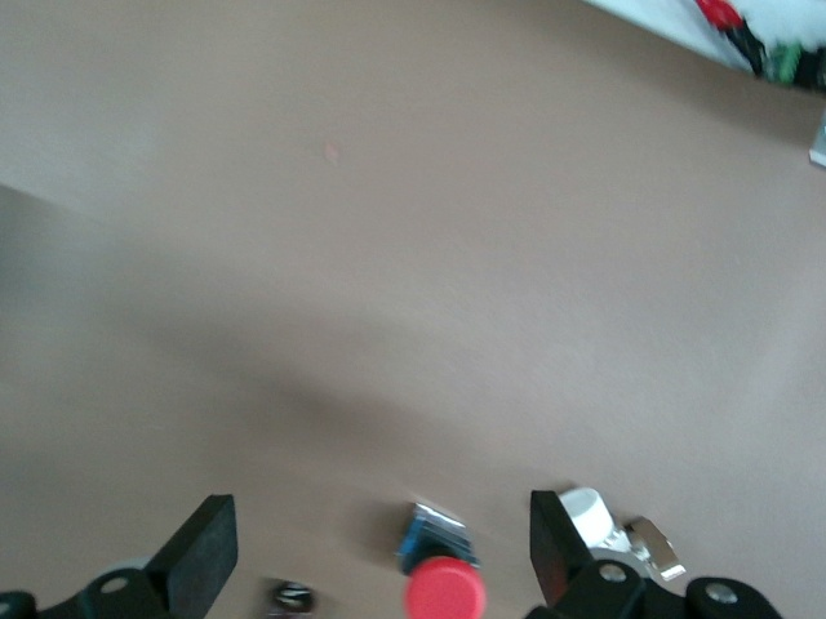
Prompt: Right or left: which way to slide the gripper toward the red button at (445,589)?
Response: right

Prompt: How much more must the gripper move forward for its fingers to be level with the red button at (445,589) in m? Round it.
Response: 0.08 metres

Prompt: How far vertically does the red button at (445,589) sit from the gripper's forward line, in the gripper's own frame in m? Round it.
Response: 0.08 metres down

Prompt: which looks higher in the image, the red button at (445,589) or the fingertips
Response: the fingertips

